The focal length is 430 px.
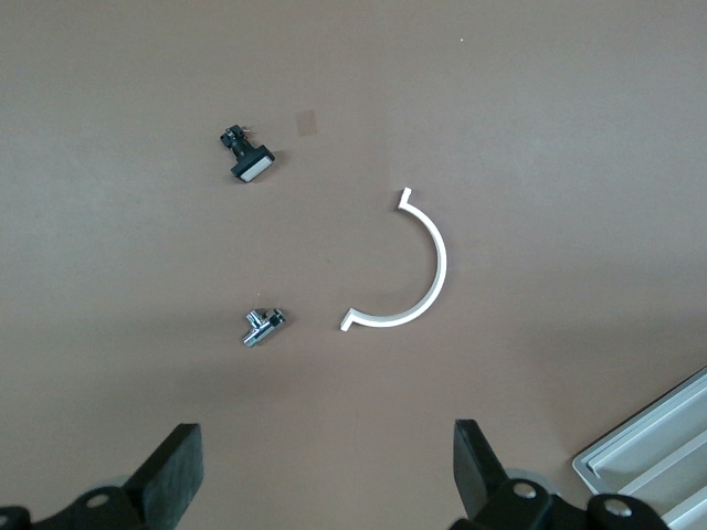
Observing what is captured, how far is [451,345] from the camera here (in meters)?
0.560

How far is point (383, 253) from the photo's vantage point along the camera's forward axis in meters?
0.547

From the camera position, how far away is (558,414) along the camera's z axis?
57.1cm

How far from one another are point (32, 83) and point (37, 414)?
427mm

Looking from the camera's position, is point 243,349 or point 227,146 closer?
point 227,146

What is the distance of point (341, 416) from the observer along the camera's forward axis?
1.871 feet

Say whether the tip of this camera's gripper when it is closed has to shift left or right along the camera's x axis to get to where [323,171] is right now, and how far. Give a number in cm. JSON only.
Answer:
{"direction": "left", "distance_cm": 3.2}

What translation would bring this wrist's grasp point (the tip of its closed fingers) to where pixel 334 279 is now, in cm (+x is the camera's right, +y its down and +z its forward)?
(-1.9, -4.9, 38.6)

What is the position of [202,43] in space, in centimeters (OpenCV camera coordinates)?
(-18.9, -27.7, 51.9)

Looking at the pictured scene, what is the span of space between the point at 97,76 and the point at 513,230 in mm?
552

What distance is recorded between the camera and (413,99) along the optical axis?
52.7 cm

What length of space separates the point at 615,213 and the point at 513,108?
18.8cm

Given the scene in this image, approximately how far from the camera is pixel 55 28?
0.517m

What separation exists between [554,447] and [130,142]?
681 millimetres

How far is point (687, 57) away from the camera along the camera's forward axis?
522 millimetres

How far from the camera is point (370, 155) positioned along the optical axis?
0.534 metres

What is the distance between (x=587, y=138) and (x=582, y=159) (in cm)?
2.6

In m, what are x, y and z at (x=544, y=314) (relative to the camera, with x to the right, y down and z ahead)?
(0.244, 0.058, 0.556)

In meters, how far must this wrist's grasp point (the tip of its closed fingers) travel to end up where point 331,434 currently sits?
0.439

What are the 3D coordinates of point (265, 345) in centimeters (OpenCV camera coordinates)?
(-11.9, 9.8, 55.9)

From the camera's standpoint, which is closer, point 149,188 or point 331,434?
point 149,188

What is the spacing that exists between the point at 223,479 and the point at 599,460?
0.500 metres

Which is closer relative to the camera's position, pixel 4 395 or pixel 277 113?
pixel 277 113

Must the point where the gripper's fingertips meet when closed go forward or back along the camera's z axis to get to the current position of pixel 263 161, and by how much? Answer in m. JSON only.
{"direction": "forward", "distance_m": 0.349}

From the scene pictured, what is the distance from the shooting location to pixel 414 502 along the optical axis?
0.584 m
